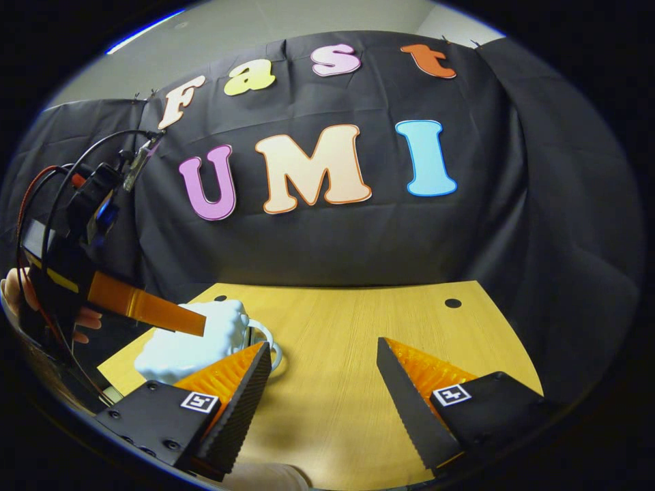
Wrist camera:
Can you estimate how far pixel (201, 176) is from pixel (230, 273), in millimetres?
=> 501 millimetres or so.
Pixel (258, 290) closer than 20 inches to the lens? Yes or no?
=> no
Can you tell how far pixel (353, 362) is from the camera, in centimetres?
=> 45.0 centimetres.
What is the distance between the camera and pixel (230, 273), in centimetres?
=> Somewhere near 89.9 centimetres.
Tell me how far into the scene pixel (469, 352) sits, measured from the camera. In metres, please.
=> I'd estimate 0.394 metres.
